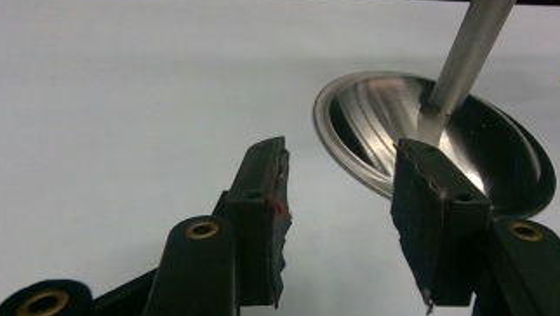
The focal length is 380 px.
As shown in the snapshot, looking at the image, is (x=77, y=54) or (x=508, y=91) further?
(x=508, y=91)

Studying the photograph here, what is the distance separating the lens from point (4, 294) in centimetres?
12.7

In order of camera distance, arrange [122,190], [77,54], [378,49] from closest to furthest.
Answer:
[122,190]
[77,54]
[378,49]

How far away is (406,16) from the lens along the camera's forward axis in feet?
1.318

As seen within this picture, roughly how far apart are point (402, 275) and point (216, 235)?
0.339 ft

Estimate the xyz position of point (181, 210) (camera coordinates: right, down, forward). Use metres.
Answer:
(-0.041, 0.022, 0.161)

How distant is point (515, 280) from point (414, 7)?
1.451 ft

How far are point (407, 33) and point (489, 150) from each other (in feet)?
0.624

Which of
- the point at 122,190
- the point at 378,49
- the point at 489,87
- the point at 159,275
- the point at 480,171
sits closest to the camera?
the point at 159,275

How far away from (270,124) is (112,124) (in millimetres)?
82

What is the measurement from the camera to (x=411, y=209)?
0.293ft

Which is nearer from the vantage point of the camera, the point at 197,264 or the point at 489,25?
the point at 197,264

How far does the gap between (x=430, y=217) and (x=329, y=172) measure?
0.113 metres

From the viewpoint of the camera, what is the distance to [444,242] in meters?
0.073

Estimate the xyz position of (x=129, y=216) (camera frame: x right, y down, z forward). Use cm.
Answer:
(-6.0, 2.3, 15.6)

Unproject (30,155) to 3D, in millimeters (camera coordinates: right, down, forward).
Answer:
(-111, -1, 175)

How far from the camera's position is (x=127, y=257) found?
14.1 cm

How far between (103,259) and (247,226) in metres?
0.088

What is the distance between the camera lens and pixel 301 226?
0.162 m

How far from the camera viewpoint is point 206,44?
28.4 centimetres

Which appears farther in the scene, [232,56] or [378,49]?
[378,49]

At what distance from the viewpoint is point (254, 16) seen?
339 mm

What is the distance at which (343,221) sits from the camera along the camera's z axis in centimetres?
16.7
